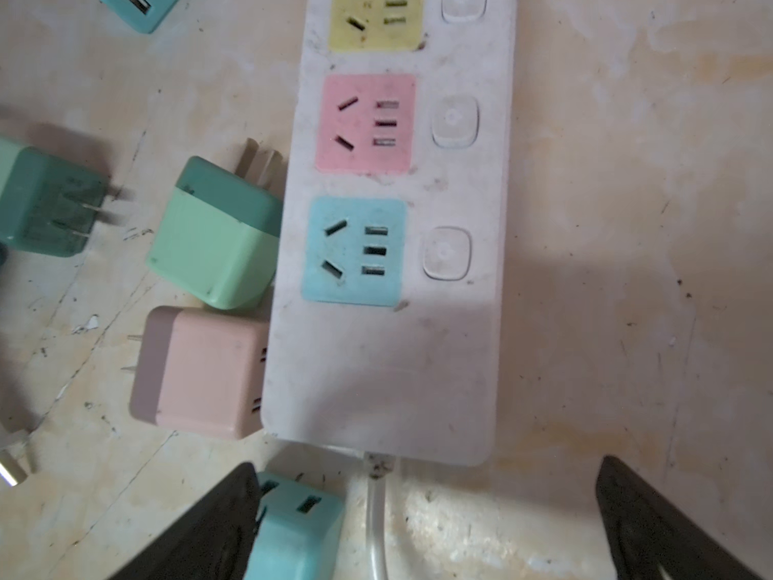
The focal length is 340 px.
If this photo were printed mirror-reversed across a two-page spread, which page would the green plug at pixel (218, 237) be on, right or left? Right
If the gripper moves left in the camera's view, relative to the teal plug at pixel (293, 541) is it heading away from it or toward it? Toward it
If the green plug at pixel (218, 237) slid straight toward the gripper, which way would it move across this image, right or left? Right
